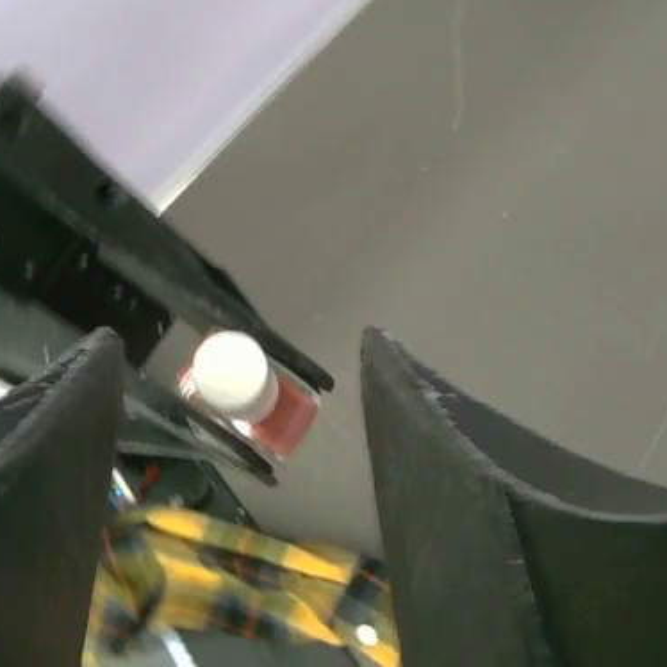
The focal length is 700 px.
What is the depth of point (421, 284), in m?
0.690
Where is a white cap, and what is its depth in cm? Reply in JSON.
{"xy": [234, 380], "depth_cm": 16.3}
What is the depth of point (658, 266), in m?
0.597
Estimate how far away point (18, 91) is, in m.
0.191
